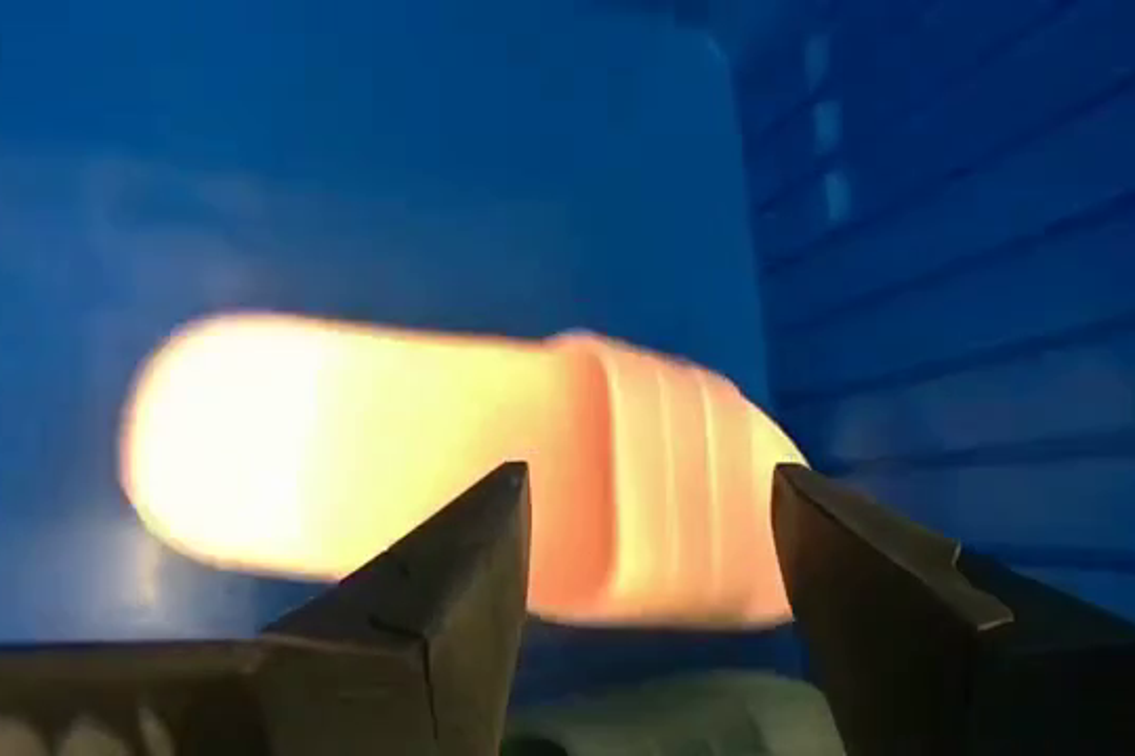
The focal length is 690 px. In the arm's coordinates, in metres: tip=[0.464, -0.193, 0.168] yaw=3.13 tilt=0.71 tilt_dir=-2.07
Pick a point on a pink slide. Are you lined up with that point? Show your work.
Pink slide: pixel (440, 452)
Spot straight below the gripper: (474, 521)
Error right in the image: about -0.016 m
Error up in the image: about 0.021 m
Image right, in the arm's axes = (cos(yaw), sin(yaw)) = (cos(3.13), sin(3.13)) = (-1.000, 0.012)
Image up, in the arm's axes = (-sin(yaw), cos(yaw)) = (-0.012, -1.000)
Move = error right * image right + error up * image up = -0.016 * (-1.000, 0.012) + 0.021 * (-0.012, -1.000) = (0.016, -0.021) m
New position = tip + move = (0.464, -0.193) + (0.016, -0.021) = (0.480, -0.214) m
Length of the move = sqrt(0.016^2 + (-0.021)^2) = 0.026 m
Lined up (within 0.02 m)? 0.026 >= 0.02, so no
